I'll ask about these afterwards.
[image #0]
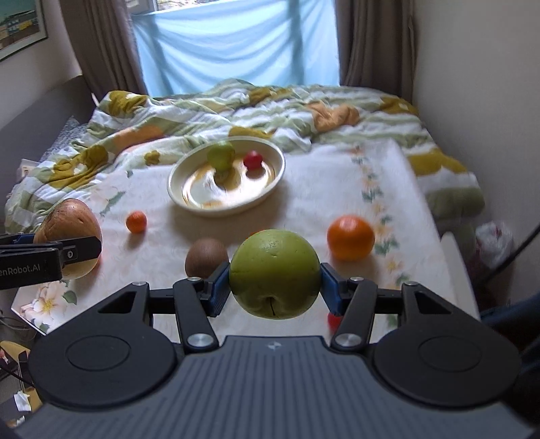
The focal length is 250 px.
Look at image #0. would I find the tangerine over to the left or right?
Left.
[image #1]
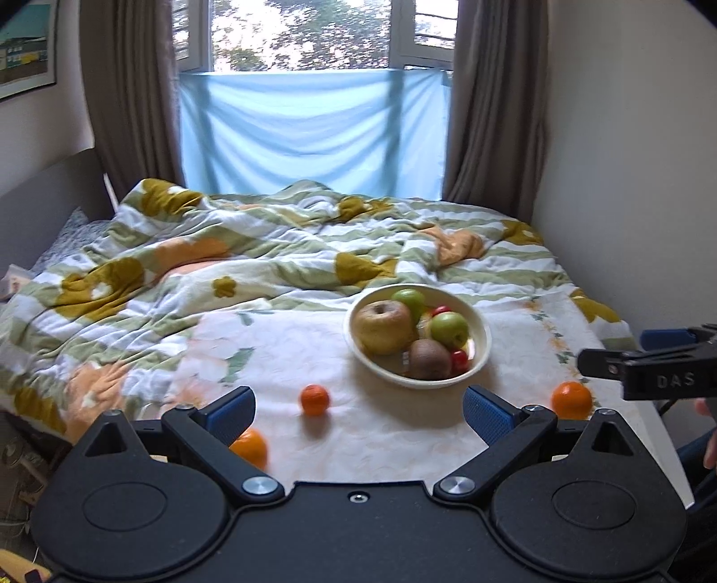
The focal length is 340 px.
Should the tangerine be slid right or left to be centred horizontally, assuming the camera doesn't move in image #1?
Left.
